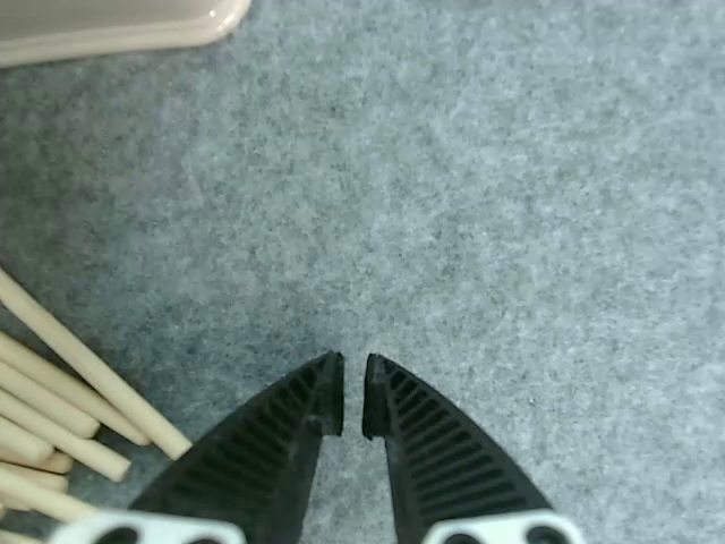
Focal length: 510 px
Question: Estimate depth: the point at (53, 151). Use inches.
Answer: 5.4 inches.

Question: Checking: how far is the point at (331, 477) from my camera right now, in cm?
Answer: 13.5 centimeters.

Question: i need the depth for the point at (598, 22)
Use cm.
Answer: 14.4 centimeters.

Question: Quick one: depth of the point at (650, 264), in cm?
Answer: 14.0 centimeters.

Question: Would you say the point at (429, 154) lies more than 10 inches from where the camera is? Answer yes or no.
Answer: No.

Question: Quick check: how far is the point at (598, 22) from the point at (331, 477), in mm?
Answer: 145 millimeters.

